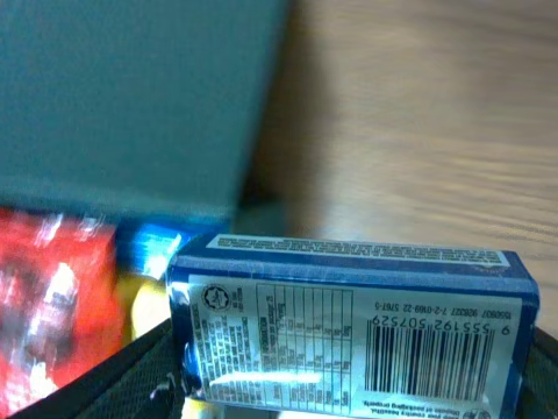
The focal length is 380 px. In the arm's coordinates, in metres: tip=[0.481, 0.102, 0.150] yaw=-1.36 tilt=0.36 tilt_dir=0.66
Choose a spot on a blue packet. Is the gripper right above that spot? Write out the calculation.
Blue packet: pixel (356, 329)
Spot straight below the gripper: (335, 346)
Gap right in the picture ≈ 0.007 m
Gap up in the picture ≈ 0.013 m
Picture right, in the arm's axes = (cos(yaw), sin(yaw)) = (cos(-1.36), sin(-1.36)) = (0.209, -0.978)
Picture up, in the arm's axes = (-sin(yaw), cos(yaw)) = (0.978, 0.209)
Move = gap right · picture right + gap up · picture up = 0.007 · (0.209, -0.978) + 0.013 · (0.978, 0.209) = (0.014, -0.004) m
New position = tip + move = (0.481, 0.102) + (0.014, -0.004) = (0.495, 0.098) m
Length of the move = √(0.014² + (-0.004)²) = 0.015 m
Lined up (within 0.02 m)? 0.015 < 0.02, so yes
